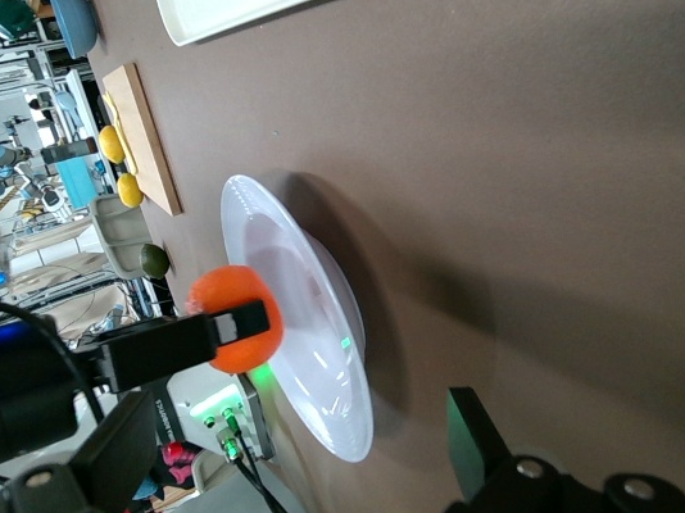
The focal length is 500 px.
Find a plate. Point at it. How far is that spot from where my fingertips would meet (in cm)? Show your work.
Where the fingertips would meet: pixel (302, 395), depth ≈ 16.4 cm
Plate: pixel (307, 328), depth ≈ 41.1 cm
Ahead = object depth - fingertip depth = 41.1 - 16.4 = 24.7 cm
Right of the fingertips ≈ -1.2 cm
Down from the fingertips ≈ 3.5 cm
Total distance = sqrt(ahead^2 + right^2 + down^2) = sqrt(24.7^2 + (-1.2)^2 + 3.5^2) = 25.0 cm
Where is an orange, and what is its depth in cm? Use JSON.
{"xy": [237, 285], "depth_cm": 33.8}
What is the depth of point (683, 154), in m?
0.128
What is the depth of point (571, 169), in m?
0.158
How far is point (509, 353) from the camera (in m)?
0.214
